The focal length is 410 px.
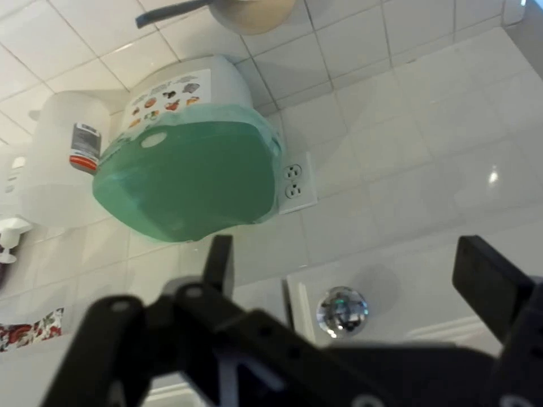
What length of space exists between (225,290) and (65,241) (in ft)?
2.616

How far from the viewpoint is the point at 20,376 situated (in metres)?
0.321

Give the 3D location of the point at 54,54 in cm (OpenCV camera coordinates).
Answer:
(-33.5, -23.0, 63.7)

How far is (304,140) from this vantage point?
72.8 centimetres

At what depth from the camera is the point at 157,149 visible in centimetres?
54.7

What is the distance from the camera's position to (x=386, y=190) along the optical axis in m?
0.626

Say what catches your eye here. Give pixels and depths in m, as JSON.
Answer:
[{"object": "shiny round knob", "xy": [342, 312], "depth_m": 0.250}]

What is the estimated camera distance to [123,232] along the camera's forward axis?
30.64 inches

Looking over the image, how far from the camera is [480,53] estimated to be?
2.250 feet

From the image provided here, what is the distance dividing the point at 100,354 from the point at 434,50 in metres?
0.767

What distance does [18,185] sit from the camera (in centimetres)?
61.4

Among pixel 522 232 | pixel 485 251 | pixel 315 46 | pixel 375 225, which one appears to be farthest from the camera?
pixel 315 46

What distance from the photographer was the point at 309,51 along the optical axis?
0.689 metres

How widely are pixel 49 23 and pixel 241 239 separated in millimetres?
425

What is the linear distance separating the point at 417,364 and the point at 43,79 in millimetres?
743

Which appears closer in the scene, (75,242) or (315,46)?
(315,46)

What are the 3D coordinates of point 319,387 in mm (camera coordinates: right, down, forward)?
(8, 33, 73)
